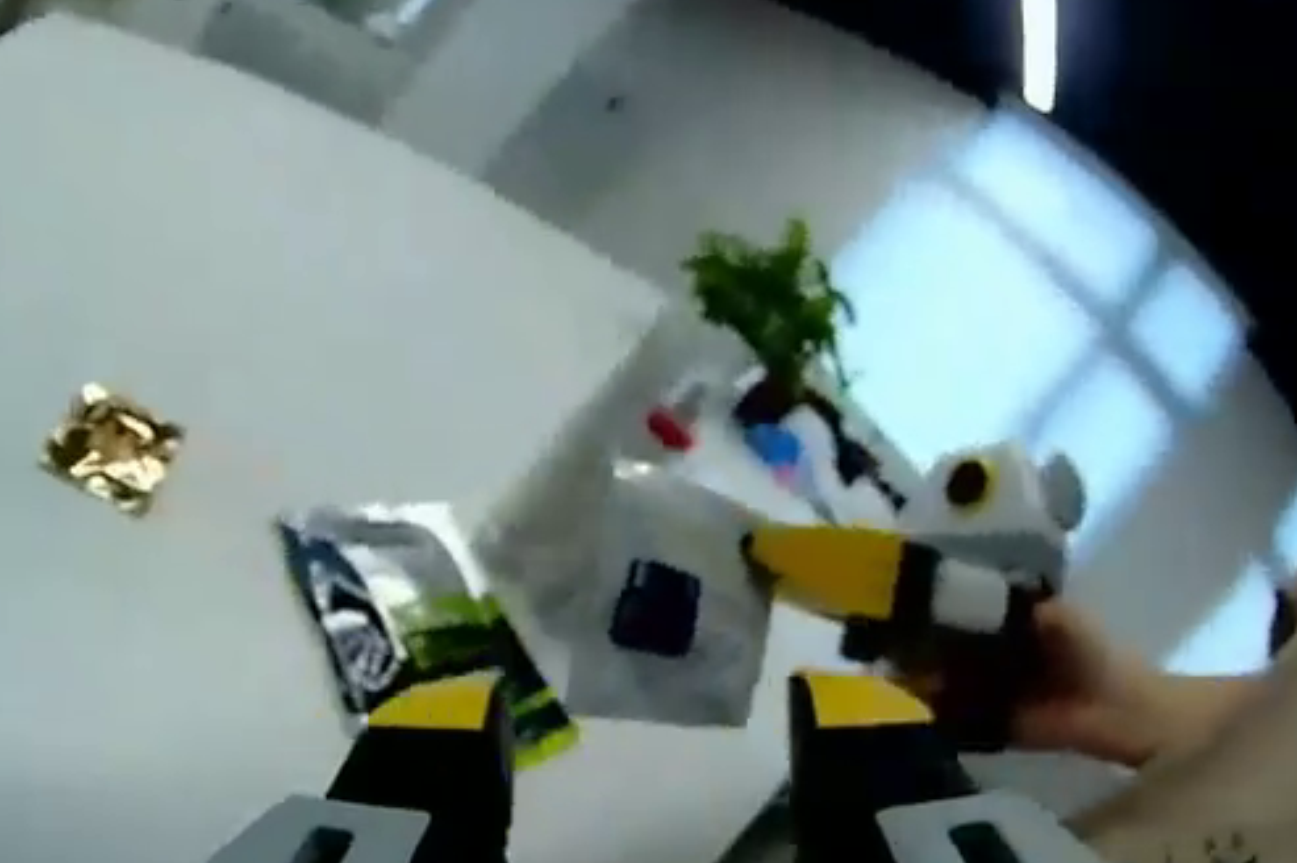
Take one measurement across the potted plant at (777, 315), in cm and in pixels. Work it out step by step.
Actual span ≈ 31.8 cm
Opposite edges: (753, 246), (806, 398)
Apparent span = √((806 - 753)² + (398 - 246)²) = 161 px
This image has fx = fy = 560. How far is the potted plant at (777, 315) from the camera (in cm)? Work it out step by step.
Distance from the camera = focal length × actual span / apparent span = 560 × 31.8 / 161 = 110.6 cm
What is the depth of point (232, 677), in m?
0.161
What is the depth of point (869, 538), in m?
0.154
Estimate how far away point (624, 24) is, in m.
2.831
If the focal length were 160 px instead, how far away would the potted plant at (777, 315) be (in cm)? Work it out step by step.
Distance from the camera = focal length × actual span / apparent span = 160 × 31.8 / 161 = 31.6 cm
